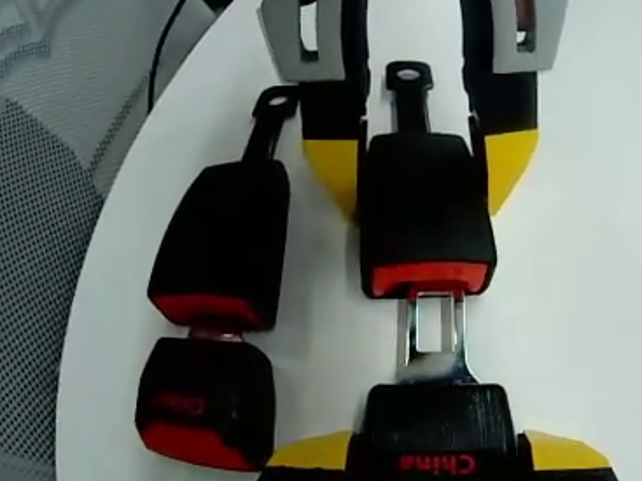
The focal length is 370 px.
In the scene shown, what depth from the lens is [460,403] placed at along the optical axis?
4.31 inches

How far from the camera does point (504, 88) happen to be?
111mm

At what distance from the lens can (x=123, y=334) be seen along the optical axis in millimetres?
166

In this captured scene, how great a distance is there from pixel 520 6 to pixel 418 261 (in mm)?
98

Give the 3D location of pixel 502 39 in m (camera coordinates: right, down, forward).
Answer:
(0.054, -0.068, 0.098)

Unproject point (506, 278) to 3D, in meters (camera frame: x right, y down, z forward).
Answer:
(0.080, 0.016, 0.147)

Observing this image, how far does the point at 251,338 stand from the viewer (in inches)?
6.03

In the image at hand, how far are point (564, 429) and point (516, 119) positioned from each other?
0.123 metres

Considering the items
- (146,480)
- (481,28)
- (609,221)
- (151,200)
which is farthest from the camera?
(151,200)

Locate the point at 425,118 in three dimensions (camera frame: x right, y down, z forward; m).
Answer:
(0.052, -0.066, 0.184)

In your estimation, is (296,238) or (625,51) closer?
(296,238)

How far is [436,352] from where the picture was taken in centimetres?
13.0

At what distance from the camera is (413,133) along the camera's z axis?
163 millimetres

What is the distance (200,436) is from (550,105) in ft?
0.858

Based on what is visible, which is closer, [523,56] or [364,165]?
[523,56]

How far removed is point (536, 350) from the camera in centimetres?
12.8

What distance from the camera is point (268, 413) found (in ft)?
0.402

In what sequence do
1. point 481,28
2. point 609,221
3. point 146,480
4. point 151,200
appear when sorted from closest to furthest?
point 481,28
point 146,480
point 609,221
point 151,200

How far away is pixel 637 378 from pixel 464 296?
0.090 metres

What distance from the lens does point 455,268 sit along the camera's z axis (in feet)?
0.423

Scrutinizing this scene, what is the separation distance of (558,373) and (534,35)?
13.1 cm

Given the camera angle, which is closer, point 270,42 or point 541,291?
point 270,42

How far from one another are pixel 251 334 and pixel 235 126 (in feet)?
0.449
